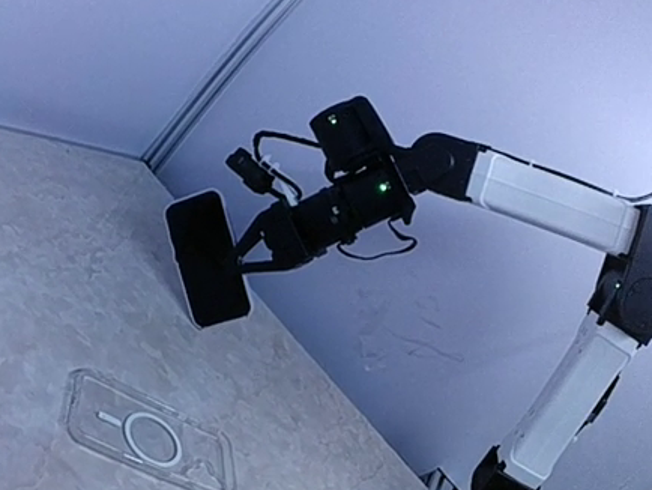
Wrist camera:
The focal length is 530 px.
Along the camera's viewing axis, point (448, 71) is 31.4 inches out.
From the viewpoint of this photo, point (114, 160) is 31.2 inches away.
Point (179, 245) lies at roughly 22.7 inches from the camera.
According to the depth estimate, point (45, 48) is 23.6 inches from the camera.
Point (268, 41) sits 35.6 inches from the camera.
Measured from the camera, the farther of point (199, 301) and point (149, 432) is point (199, 301).
